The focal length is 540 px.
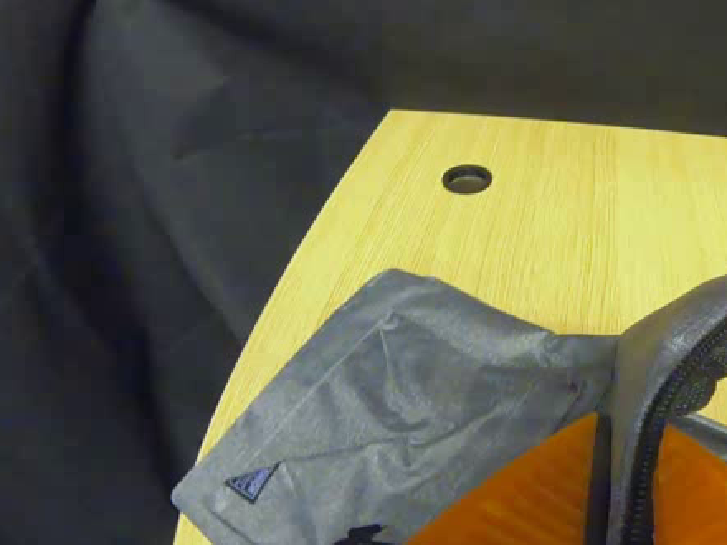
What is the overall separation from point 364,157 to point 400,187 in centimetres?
8.4

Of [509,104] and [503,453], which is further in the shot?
[509,104]

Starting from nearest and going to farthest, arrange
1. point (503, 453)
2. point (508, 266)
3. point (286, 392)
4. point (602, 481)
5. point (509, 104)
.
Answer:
point (602, 481) < point (503, 453) < point (286, 392) < point (508, 266) < point (509, 104)

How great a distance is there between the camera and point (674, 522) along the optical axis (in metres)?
0.079

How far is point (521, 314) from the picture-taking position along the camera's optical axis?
1.433 ft

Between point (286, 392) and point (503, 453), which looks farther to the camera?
point (286, 392)

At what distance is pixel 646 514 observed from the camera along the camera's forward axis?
0.084m

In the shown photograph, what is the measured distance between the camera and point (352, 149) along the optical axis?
0.735m

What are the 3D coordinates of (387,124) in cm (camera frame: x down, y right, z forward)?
(-21.7, 2.4, 68.0)

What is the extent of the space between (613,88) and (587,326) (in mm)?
339

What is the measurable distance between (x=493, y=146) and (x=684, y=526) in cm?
58.8

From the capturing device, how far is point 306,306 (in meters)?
0.498

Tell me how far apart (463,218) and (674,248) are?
21.8cm

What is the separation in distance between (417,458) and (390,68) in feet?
1.636

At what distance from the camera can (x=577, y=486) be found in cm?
10.0

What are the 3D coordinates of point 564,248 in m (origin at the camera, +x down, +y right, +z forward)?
(-0.025, 0.190, 0.476)

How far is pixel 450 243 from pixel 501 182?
11.3cm

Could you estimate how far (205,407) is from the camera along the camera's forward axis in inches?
40.69

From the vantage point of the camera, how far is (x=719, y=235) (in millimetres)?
437

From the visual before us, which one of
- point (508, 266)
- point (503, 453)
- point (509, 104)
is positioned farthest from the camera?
point (509, 104)

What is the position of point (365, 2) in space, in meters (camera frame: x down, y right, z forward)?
(-0.335, -0.026, 0.537)

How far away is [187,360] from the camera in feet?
3.242

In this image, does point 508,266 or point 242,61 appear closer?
point 508,266
